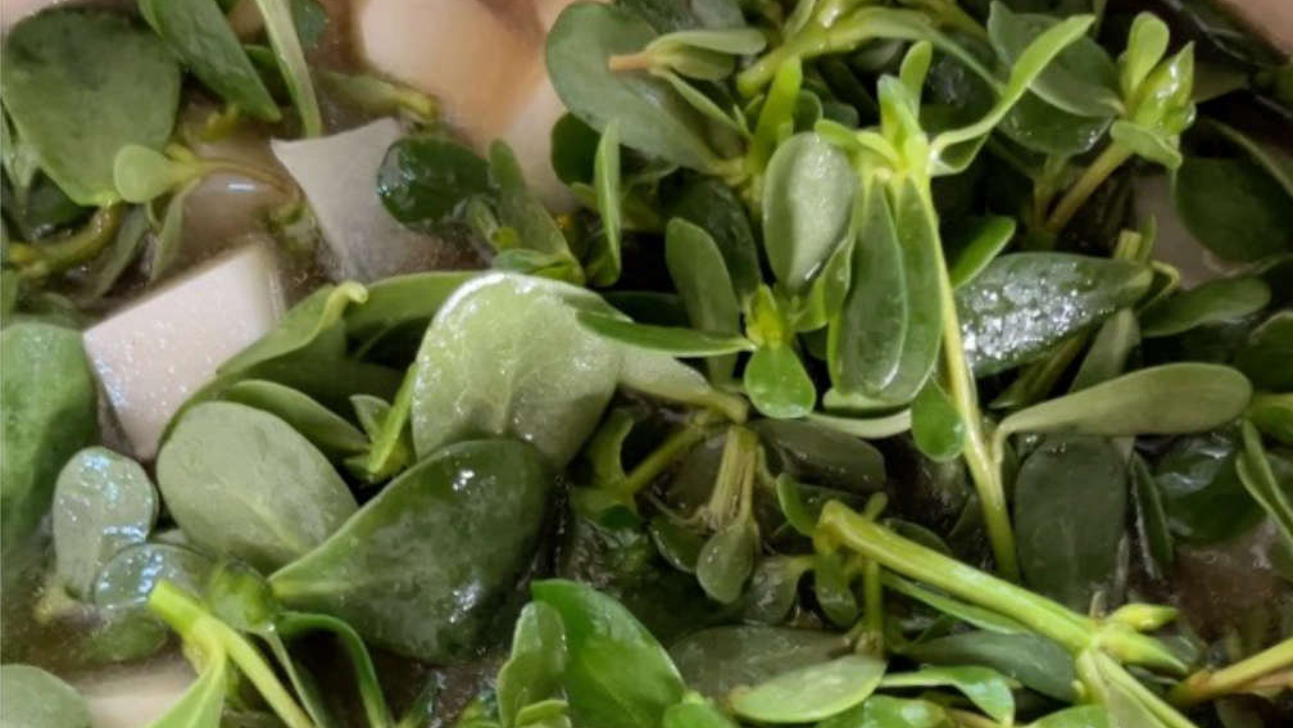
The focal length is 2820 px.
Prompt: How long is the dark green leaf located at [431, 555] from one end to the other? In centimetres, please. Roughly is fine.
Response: 2 cm.

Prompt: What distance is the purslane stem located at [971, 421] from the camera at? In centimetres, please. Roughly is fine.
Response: 23 cm.

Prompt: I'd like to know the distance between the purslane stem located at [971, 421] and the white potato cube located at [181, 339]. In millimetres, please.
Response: 71 mm.

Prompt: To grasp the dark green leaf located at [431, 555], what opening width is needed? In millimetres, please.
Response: 16 mm.

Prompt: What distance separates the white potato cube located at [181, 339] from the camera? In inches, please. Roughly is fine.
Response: 10 in.

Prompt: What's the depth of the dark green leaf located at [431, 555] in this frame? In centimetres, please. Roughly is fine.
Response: 23 cm.

